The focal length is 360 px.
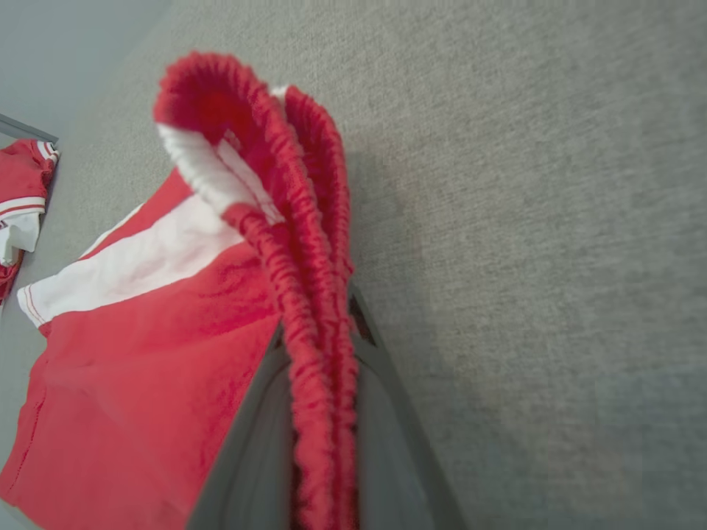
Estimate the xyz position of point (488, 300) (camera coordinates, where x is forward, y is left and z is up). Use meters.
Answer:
(0.102, -0.036, -0.010)

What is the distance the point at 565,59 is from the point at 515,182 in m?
0.036

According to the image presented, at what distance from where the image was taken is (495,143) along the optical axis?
0.108 metres

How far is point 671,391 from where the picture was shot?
0.267 feet

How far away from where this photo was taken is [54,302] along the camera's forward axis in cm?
23.6

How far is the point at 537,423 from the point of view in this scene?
9.2 centimetres

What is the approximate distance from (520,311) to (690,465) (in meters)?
0.044

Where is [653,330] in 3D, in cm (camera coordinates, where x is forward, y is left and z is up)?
(8.4, -6.5, -1.4)

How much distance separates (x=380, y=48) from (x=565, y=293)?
107mm

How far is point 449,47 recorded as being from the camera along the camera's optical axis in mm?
122

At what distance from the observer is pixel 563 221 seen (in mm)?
96

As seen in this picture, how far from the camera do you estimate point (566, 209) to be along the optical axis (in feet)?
0.316

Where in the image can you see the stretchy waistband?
(312,242)

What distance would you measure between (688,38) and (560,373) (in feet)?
0.278

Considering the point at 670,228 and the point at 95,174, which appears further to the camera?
the point at 95,174

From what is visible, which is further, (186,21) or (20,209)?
(20,209)

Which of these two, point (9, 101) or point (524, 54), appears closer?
point (524, 54)

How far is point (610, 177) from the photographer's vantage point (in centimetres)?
9.3
